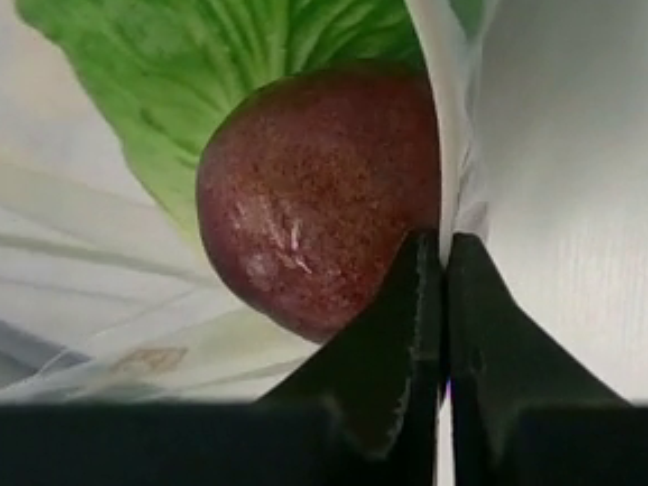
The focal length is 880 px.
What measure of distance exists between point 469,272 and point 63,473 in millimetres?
91

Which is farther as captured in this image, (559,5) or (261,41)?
(559,5)

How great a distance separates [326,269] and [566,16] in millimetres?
172

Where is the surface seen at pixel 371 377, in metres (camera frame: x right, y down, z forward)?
(0.005, 0.013, 0.089)

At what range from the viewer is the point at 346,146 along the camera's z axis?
0.519 ft

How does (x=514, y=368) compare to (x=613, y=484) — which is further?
(x=514, y=368)

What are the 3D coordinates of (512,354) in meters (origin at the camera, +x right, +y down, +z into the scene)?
(0.020, 0.012, 0.092)

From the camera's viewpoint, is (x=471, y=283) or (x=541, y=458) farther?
(x=471, y=283)

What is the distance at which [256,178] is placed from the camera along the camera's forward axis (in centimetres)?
16.4

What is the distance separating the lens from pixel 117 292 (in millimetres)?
488

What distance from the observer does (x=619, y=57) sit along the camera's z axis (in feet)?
0.909

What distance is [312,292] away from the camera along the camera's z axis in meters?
0.162

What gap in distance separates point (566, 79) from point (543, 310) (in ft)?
0.274

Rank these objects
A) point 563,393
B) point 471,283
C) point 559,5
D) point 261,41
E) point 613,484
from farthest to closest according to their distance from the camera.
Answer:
point 559,5 > point 261,41 > point 471,283 > point 563,393 > point 613,484

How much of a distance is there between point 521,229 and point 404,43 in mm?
149

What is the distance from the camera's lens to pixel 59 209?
1.656ft

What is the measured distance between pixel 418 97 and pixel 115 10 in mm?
78

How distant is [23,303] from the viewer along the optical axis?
0.542 meters

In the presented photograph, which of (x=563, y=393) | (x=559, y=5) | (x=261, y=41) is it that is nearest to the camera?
(x=563, y=393)

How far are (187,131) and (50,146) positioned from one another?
0.320 meters

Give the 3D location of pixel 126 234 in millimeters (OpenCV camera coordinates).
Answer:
(-100, -6, 474)

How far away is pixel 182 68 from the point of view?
20.0cm

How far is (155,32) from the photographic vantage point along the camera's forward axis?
0.199 m
